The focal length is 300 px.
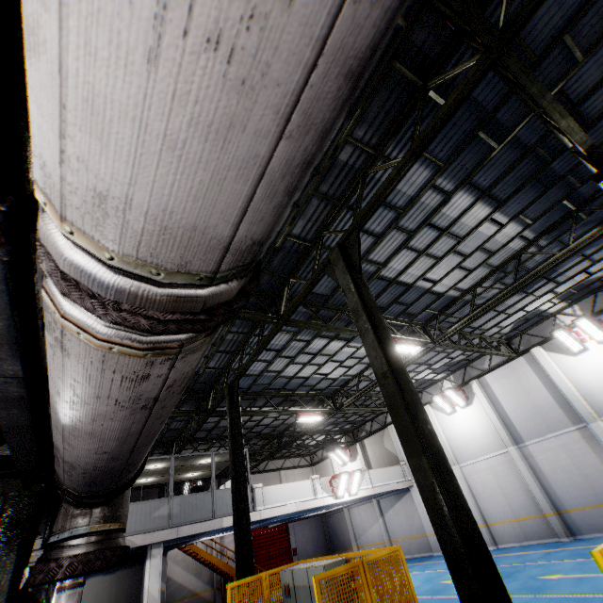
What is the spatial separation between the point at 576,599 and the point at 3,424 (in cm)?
1289

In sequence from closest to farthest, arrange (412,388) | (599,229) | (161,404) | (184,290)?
(184,290), (161,404), (412,388), (599,229)

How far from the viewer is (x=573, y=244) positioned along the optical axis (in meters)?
9.62

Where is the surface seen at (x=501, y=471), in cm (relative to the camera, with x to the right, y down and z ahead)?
(1117, 949, 1683)

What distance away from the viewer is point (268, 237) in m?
0.67

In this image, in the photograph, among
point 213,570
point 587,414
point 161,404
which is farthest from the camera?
point 213,570

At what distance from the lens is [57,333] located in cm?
77

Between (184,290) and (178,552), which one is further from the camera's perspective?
(178,552)

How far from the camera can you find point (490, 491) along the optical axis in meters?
17.1

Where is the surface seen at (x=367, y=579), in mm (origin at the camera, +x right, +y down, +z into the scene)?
(1108, 4646, 5031)

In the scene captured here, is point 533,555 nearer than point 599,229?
No

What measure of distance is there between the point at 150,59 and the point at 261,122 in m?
0.14

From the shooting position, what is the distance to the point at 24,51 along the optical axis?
62cm

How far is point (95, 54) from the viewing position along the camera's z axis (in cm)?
35

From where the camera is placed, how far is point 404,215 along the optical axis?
332 inches

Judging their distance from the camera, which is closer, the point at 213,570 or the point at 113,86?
the point at 113,86

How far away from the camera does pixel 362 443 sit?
85.9 ft

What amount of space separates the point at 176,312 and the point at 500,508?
2254cm

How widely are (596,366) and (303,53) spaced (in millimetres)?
19979

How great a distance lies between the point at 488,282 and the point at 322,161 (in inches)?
367

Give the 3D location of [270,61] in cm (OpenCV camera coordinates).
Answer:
(-4, -29, 36)

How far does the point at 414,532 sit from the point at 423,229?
2197 cm

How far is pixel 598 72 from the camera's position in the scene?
21.3ft
